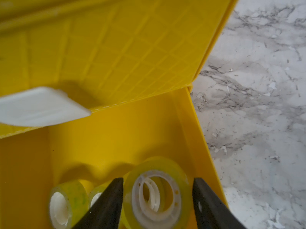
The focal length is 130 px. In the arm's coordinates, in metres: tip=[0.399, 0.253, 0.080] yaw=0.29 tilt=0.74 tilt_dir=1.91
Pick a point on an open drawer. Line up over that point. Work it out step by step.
Open drawer: pixel (109, 142)
Where the gripper would land: (157, 173)
Error right in the image ≈ -0.063 m
Error up in the image ≈ 0.034 m
Image right, in the arm's axes = (cos(yaw), sin(yaw)) = (cos(0.29), sin(0.29)) = (0.958, 0.286)
Image up, in the arm's axes = (-sin(yaw), cos(yaw)) = (-0.286, 0.958)
Move = error right · image right + error up · image up = -0.063 · (0.958, 0.286) + 0.034 · (-0.286, 0.958) = (-0.070, 0.015) m
Target = tip + move = (0.399, 0.253) + (-0.070, 0.015) = (0.329, 0.268) m
Length of the move = √((-0.070)² + 0.015²) = 0.072 m
Lined up before the move (within 0.02 m)? 0.072 ≥ 0.02, so no
